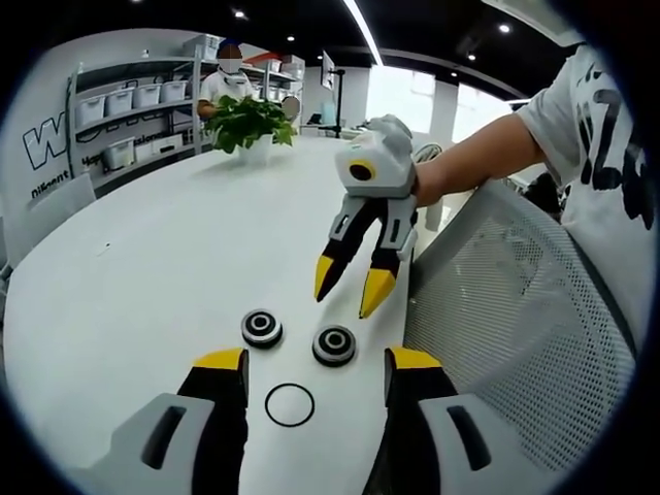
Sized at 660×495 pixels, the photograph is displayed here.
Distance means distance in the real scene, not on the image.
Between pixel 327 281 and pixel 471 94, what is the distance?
6004 mm

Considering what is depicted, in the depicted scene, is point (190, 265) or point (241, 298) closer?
point (241, 298)

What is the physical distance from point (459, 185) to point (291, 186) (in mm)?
453

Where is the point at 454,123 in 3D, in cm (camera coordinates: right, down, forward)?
(311.5, -307.9, 394.3)

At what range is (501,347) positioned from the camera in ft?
0.46

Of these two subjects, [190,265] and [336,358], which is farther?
[190,265]

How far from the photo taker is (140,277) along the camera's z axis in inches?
9.98

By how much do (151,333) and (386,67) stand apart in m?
6.00

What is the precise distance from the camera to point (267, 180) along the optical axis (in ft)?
2.08

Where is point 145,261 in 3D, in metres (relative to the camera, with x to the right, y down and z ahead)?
(-0.312, 0.019, 0.286)

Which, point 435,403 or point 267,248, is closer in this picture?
point 435,403

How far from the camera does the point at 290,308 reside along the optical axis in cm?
24.9

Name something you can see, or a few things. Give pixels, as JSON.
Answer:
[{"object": "rubber ring", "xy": [290, 405]}]

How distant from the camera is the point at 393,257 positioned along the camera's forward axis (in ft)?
0.64

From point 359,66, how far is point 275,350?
6.05 metres

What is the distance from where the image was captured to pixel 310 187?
600 millimetres

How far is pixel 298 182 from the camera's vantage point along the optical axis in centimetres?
63.1

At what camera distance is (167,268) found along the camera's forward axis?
11.05 inches
